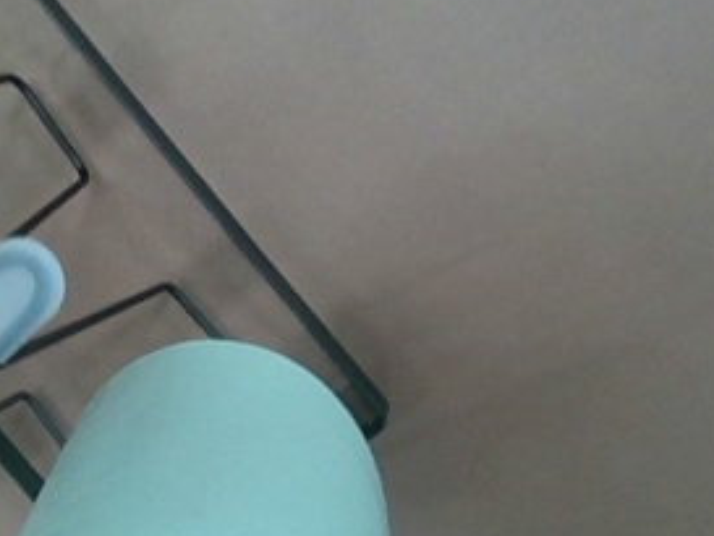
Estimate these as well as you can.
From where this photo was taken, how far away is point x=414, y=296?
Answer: approx. 352 millimetres
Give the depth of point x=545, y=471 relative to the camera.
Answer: approx. 363 millimetres
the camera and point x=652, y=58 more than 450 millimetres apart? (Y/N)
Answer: N
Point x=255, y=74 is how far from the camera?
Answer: approx. 339 millimetres
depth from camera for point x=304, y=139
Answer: approx. 343 millimetres
